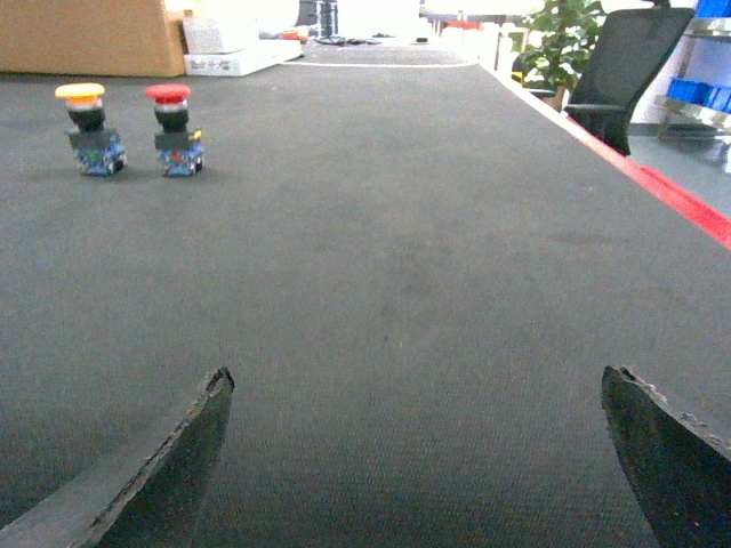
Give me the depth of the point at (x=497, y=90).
96.1 cm
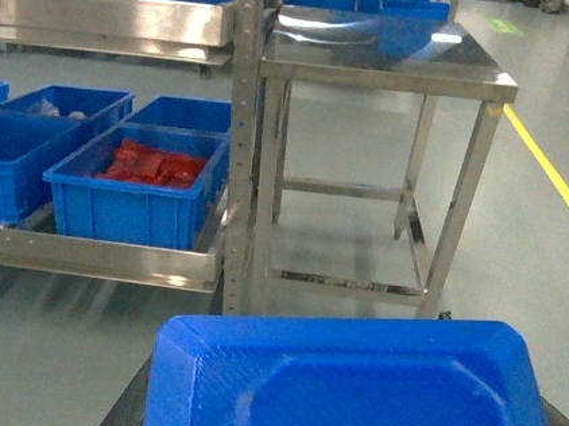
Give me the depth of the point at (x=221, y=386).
6.4 cm
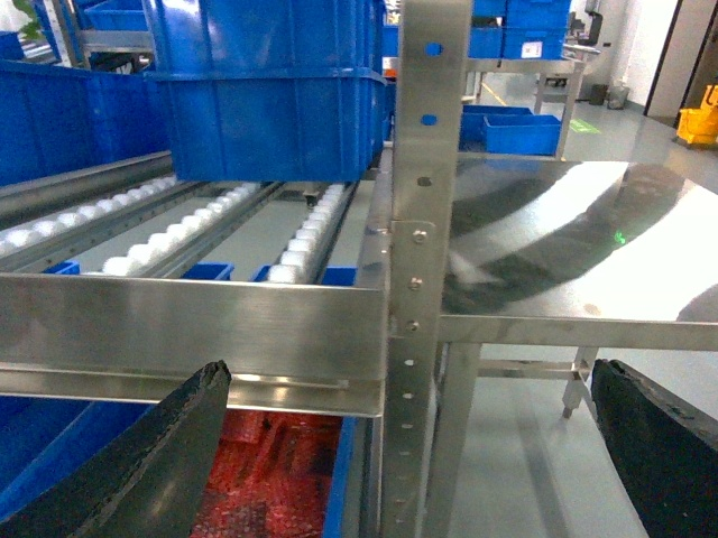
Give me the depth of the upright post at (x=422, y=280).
41.2 cm
